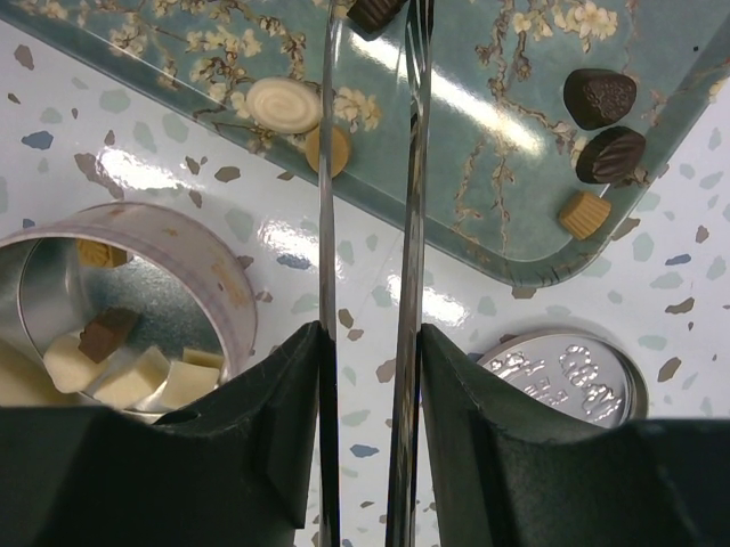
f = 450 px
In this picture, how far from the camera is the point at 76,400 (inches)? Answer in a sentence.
By my estimate, the point at 76,400 is 10.6 inches from the camera.

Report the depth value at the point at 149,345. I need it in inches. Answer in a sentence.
The point at 149,345 has a depth from the camera of 10.7 inches.

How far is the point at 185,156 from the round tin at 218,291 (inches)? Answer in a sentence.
Measured point to point, the point at 185,156 and the round tin at 218,291 are 3.1 inches apart.

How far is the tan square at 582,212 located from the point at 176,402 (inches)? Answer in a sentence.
The vector from the tan square at 582,212 to the point at 176,402 has a length of 10.0 inches.

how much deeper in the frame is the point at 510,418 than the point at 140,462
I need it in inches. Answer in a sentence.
From the camera, the point at 510,418 is more distant than the point at 140,462 by 1.4 inches.

